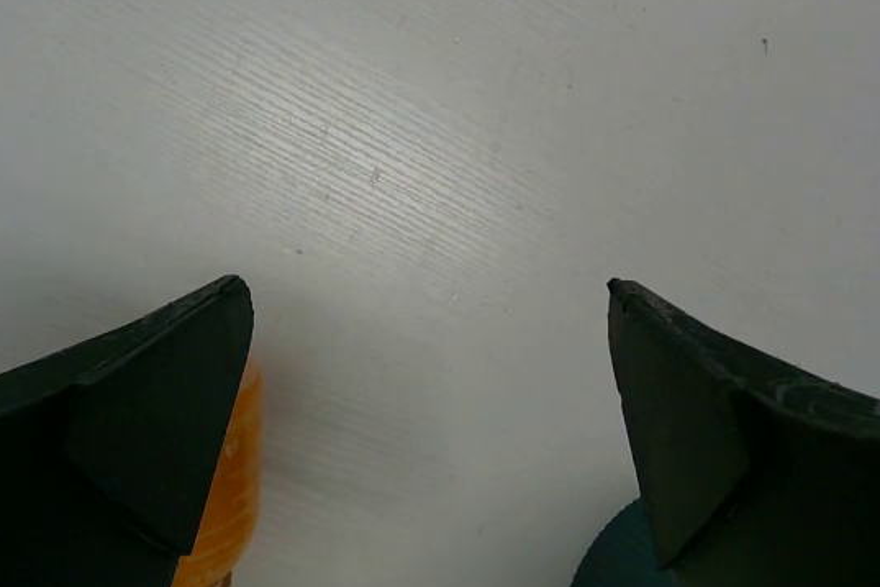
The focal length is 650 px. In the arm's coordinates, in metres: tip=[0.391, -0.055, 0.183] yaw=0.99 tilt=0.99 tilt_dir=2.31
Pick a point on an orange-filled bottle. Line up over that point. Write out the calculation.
Orange-filled bottle: pixel (230, 514)
Where the gripper would land: (314, 274)
Offset right in the picture ≈ -0.038 m
Offset up in the picture ≈ -0.090 m
Picture right, in the arm's axes = (cos(yaw), sin(yaw)) = (cos(0.99), sin(0.99)) = (0.549, 0.836)
Picture up, in the arm's axes = (-sin(yaw), cos(yaw)) = (-0.836, 0.549)
Move = offset right × picture right + offset up × picture up = -0.038 × (0.549, 0.836) + (-0.090) × (-0.836, 0.549) = (0.054, -0.081) m
New position = tip + move = (0.391, -0.055) + (0.054, -0.081) = (0.445, -0.136) m
Length of the move = √(0.054² + (-0.081)²) = 0.097 m
Lined up already (within 0.02 m)? 0.097 ≥ 0.02, so no
